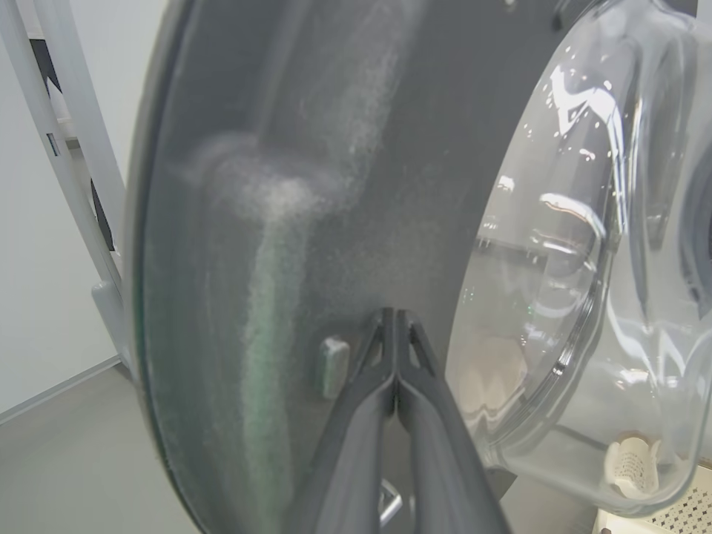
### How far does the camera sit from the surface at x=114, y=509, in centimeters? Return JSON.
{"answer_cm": 52.1}

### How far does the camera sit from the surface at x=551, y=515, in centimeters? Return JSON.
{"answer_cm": 46.0}

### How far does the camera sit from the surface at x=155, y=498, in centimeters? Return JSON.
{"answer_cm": 53.5}

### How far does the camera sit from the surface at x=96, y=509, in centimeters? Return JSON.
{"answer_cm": 52.3}

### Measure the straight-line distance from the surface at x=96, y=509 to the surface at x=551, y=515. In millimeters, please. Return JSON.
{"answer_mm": 627}

